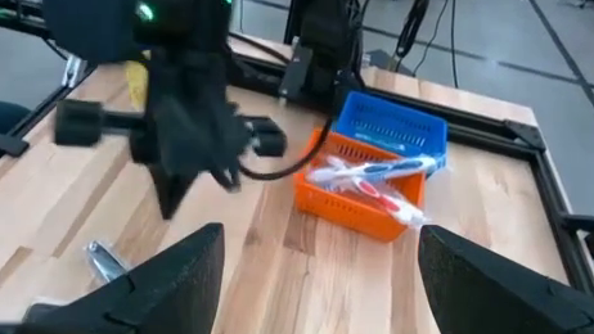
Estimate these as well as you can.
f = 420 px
The difference in camera distance, the surface at (577, 161) minus the surface at (413, 266), is 1.73 m.
Taking depth into account, the surface at (413, 266) and the surface at (499, 266) are 0.44 m apart.
When the surface at (499, 266) and the surface at (94, 161) are compared by distance to the camera, the closer is the surface at (499, 266).
Going straight from the surface at (577, 161) to the surface at (286, 258) covers 2.31 m.
Relative to the camera, the surface at (523, 77) sits at a depth of 2.81 m.
Taking depth into account, the surface at (523, 77) and the surface at (400, 289) are 2.81 m apart.
Seen from the camera, the surface at (286, 258) lies at a depth of 0.47 m.
